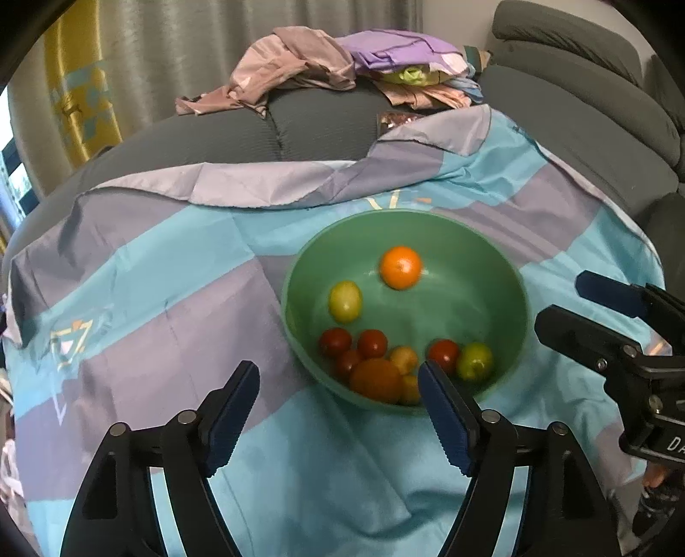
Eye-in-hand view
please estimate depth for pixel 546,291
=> 28.3 cm
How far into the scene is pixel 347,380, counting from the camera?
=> 21.2 cm
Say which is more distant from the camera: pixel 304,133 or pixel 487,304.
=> Pixel 304,133
